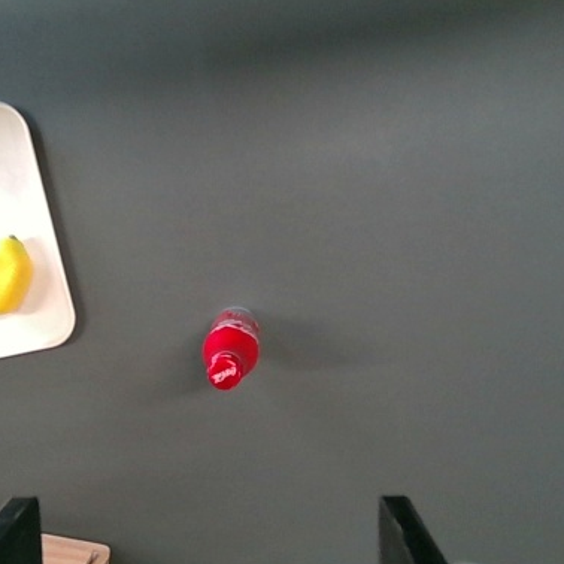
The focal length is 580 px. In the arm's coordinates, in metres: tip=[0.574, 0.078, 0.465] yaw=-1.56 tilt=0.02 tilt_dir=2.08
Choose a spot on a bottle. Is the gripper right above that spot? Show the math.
Bottle: pixel (230, 346)
Spot straight below the gripper: (242, 298)
Offset right in the picture ≈ -0.007 m
Offset up in the picture ≈ -0.022 m
Picture right, in the arm's axes = (cos(yaw), sin(yaw)) = (cos(-1.56), sin(-1.56)) = (0.011, -1.000)
Picture up, in the arm's axes = (-sin(yaw), cos(yaw)) = (1.000, 0.011)
Move = offset right * picture right + offset up * picture up = -0.007 * (0.011, -1.000) + (-0.022) * (1.000, 0.011) = (-0.022, 0.007) m
Target = tip + move = (0.574, 0.078) + (-0.022, 0.007) = (0.552, 0.085) m
Distance to move = sqrt((-0.022)^2 + 0.007^2) = 0.023 m
Lined up (within 0.02 m)? 0.023 >= 0.02, so no
